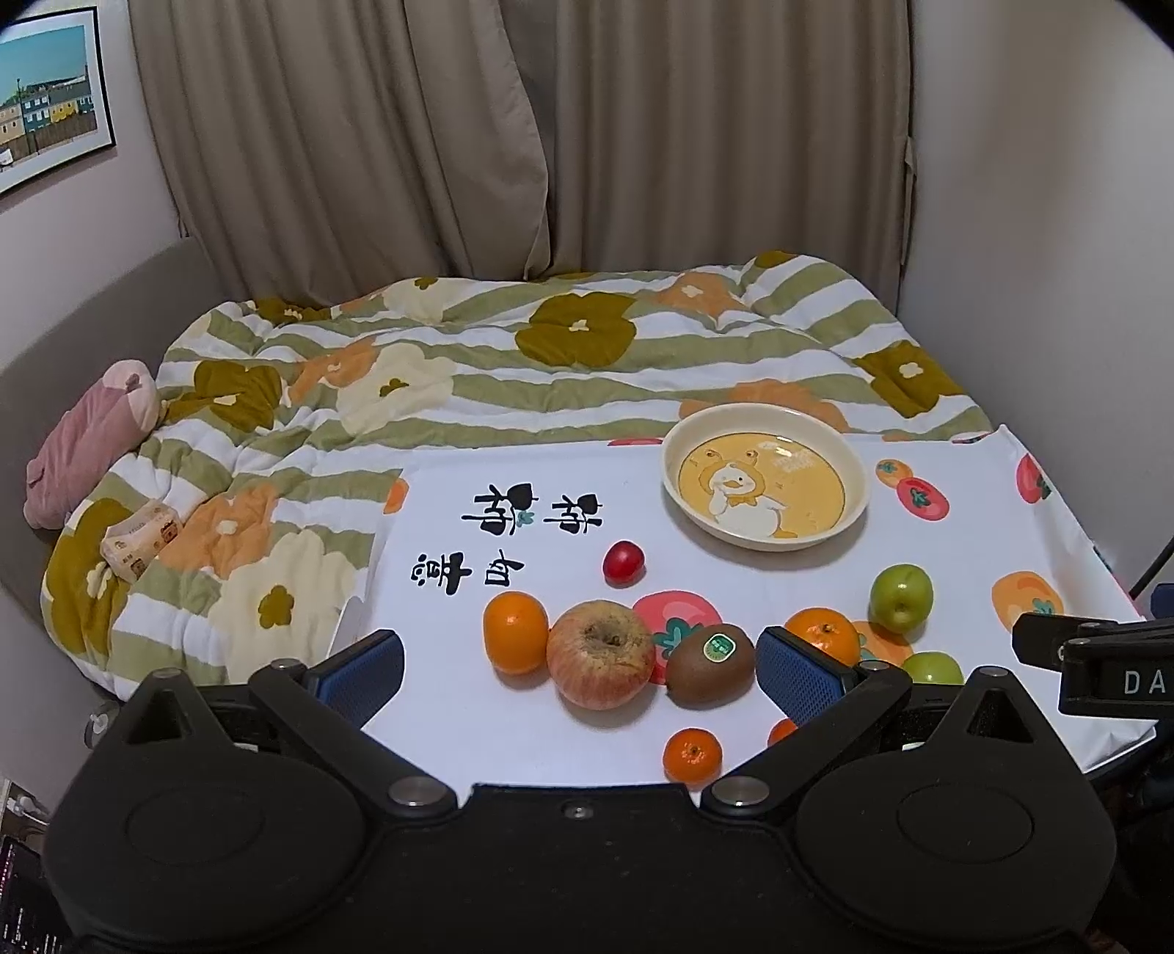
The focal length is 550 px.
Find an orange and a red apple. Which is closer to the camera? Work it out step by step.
Orange: pixel (515, 632), depth ~ 35.8 cm
Red apple: pixel (600, 654), depth ~ 32.5 cm
Comparison: 32.5 < 35.8
Closer to the camera: red apple
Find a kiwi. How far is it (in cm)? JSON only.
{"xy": [709, 664], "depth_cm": 33.9}
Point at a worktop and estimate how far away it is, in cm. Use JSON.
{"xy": [734, 573], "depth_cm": 43.4}
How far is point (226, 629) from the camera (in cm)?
65.8
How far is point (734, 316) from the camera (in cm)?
114.2
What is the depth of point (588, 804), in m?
0.06
